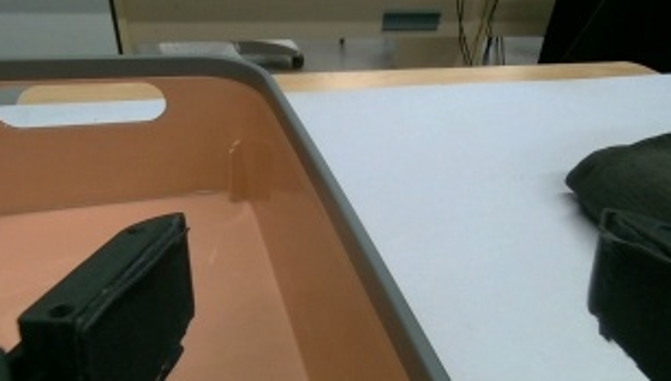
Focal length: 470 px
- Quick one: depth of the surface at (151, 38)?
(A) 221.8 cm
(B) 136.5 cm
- (B)
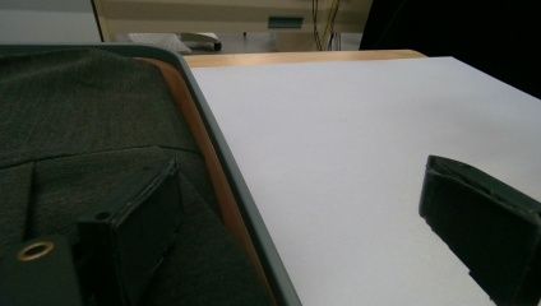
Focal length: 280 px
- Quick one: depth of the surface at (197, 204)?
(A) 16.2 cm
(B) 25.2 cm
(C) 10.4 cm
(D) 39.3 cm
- (C)
